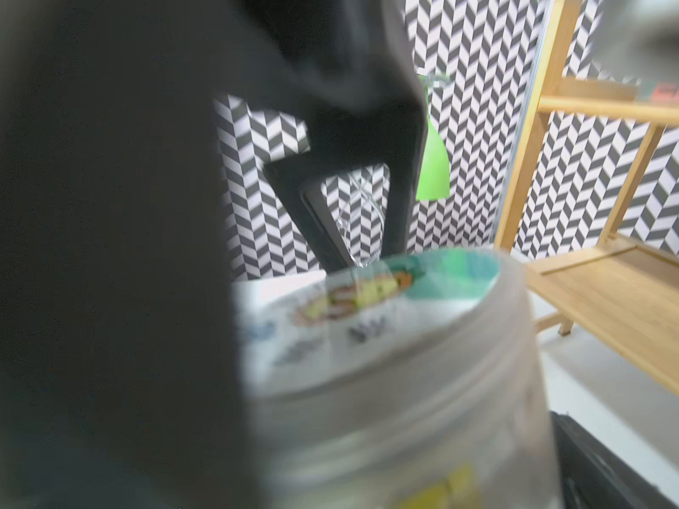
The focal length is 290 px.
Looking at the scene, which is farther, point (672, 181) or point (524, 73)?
point (524, 73)

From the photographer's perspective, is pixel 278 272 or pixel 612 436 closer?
pixel 612 436

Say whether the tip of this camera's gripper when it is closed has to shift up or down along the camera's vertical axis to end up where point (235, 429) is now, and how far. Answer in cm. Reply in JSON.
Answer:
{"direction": "up", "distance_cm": 3.1}

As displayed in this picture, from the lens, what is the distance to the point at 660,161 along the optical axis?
0.363 m

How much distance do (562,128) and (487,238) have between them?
32.2 centimetres

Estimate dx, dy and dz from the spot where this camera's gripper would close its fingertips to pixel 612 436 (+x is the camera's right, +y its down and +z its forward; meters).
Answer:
(0.294, 0.141, 0.177)

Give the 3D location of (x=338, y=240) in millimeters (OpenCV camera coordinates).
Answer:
(1, -5, 118)

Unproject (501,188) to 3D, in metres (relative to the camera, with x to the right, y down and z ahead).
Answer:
(0.441, -0.168, 0.712)

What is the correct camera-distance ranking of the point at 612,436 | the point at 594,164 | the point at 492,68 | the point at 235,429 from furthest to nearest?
the point at 492,68
the point at 594,164
the point at 612,436
the point at 235,429

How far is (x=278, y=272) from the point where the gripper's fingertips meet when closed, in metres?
0.540

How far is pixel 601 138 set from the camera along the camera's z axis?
44.4 cm

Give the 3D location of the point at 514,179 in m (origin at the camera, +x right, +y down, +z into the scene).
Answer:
(0.165, -0.066, 0.244)

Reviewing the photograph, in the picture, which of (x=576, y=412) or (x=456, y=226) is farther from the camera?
(x=456, y=226)

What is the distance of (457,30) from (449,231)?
16.12 inches

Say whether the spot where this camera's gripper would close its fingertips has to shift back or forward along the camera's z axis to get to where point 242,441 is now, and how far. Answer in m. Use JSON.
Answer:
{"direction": "back", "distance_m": 0.047}

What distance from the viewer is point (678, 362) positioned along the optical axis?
0.147 m

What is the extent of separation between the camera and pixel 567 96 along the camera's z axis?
7.97 inches

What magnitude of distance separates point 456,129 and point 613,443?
59.9cm

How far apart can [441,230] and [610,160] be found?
375 mm

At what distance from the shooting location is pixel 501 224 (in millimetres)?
263

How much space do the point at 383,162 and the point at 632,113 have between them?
174 millimetres

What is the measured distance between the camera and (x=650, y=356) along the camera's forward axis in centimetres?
15.2

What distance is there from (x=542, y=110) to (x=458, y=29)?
468mm

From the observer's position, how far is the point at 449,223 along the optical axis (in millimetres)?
730

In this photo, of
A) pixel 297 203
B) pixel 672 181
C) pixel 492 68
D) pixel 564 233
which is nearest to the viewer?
pixel 297 203

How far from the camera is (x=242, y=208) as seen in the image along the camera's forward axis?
1.819ft

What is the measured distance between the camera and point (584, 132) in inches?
18.63
